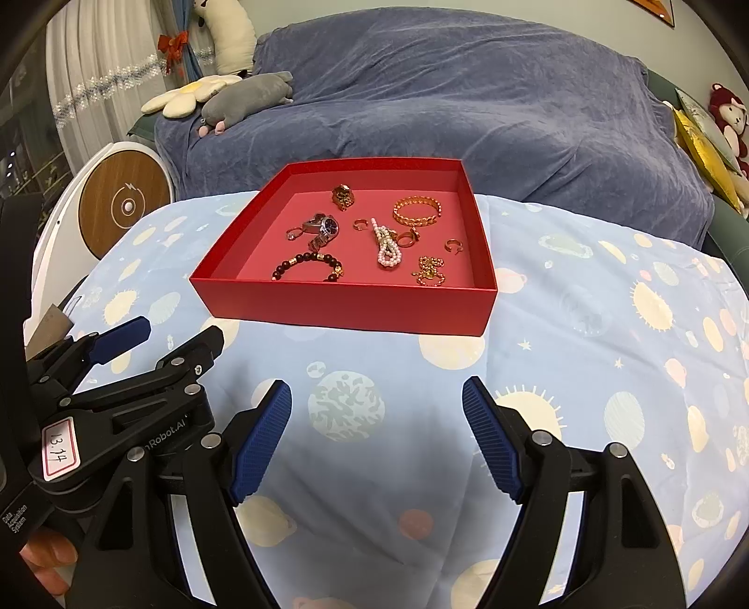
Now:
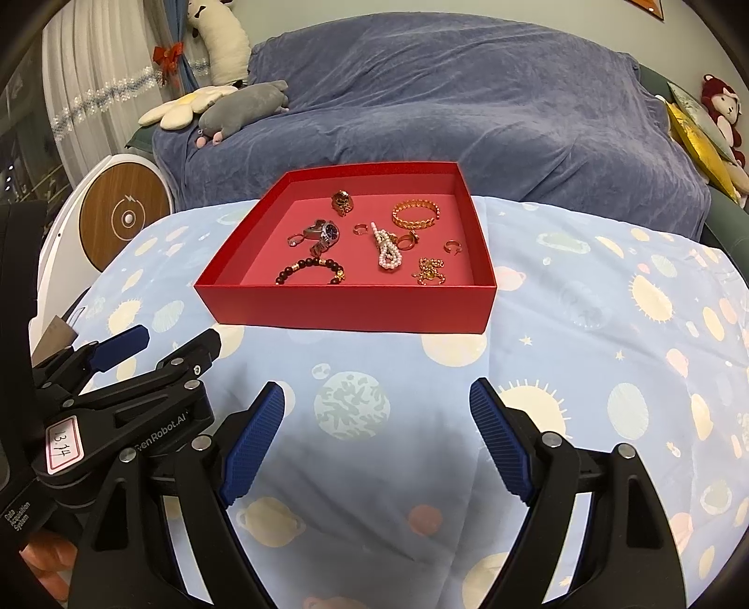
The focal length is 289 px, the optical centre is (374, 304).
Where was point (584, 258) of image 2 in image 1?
[587, 263]
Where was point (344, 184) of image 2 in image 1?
[345, 178]
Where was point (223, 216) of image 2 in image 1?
[222, 207]
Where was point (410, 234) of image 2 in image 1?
[410, 231]
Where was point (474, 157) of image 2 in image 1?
[478, 155]
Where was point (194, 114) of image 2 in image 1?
[198, 102]
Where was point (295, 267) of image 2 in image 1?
[293, 262]
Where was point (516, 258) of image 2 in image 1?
[518, 260]
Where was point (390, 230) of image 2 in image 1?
[391, 227]
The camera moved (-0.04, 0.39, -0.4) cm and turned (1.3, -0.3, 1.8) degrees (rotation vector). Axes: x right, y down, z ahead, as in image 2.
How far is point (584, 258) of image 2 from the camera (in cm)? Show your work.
Match in image 1: (587, 263)
Lens distortion: too large to triangulate
Depth ~ 25.3 cm
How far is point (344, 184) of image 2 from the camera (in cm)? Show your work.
Match in image 1: (345, 178)
Lens distortion: too large to triangulate
Depth ~ 37.8 cm
